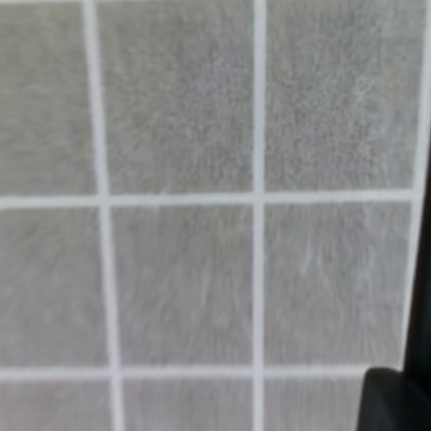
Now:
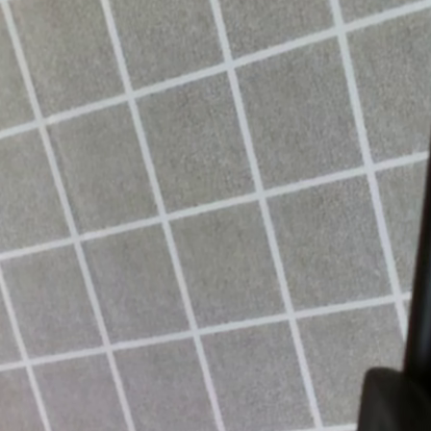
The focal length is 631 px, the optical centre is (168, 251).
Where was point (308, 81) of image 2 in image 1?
[39, 58]
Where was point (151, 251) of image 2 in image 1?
out of view
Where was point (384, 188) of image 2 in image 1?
[119, 232]
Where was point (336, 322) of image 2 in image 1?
[30, 396]
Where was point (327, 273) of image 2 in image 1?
[27, 329]
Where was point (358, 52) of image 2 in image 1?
[113, 36]
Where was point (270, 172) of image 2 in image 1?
out of view
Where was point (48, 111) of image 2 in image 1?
out of view
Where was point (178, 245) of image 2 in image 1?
out of view
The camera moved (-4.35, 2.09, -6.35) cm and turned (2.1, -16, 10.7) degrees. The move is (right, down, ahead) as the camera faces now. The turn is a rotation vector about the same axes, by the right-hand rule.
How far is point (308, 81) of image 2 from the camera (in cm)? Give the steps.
Same point in image 1: (39, 58)
Lens distortion: small
With the camera's turn undone = (39, 58) rotated by (-2.1, 16, -10.7) degrees = (186, 98)
Shift in x = 186 − 308 = -122 px
Pixels from centre = 186 − 168 = 18 px
Depth = (focal length × move right − pixels from centre × move ahead) / shift = (631 × (-4.35) − 18 × (-6.35)) / (-122) = (-2744.85 − (-114.3)) / (-122) = -2630.55 / (-122) = 21.6 cm
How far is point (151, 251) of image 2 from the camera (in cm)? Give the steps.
Same point in image 1: out of view, so can't triangulate
Depth by eye ≈ 24.8 cm
